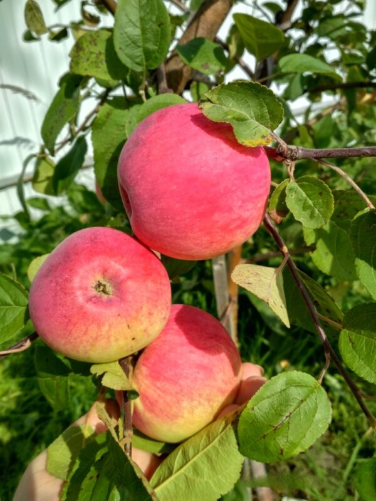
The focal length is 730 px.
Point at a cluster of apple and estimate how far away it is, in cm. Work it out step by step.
Pixel: (135, 284)
Edge pixels: (135, 424), (195, 106)
Span in pixels = sqrt((195 - 135)^2 + (424 - 106)^2) = 324 px
Actual span: about 16.5 cm
Distance from the camera = focal length * actual span / span in pixels = 730 * 16.5 / 324 = 37.2 cm
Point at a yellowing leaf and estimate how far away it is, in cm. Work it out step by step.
Pixel: (264, 286)
Edge pixels: (239, 264), (289, 324)
Span in pixels = sqrt((289 - 239)^2 + (324 - 264)^2) = 78 px
Actual span: about 4.0 cm
Distance from the camera = focal length * actual span / span in pixels = 730 * 4.0 / 78 = 37.4 cm
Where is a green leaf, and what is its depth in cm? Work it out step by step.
Pixel: (109, 147)
Edge pixels: (108, 201), (111, 99)
Span in pixels = sqrt((111 - 108)^2 + (201 - 99)^2) = 102 px
Actual span: about 6.1 cm
Distance from the camera = focal length * actual span / span in pixels = 730 * 6.1 / 102 = 43.7 cm
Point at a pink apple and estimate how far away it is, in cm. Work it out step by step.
Pixel: (192, 185)
Edge pixels: (135, 128), (245, 240)
Span in pixels = sqrt((245 - 135)^2 + (240 - 128)^2) = 157 px
Actual span: about 7.7 cm
Distance from the camera = focal length * actual span / span in pixels = 730 * 7.7 / 157 = 35.8 cm
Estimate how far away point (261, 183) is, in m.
0.364
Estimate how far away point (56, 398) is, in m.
0.464
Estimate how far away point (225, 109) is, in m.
0.352
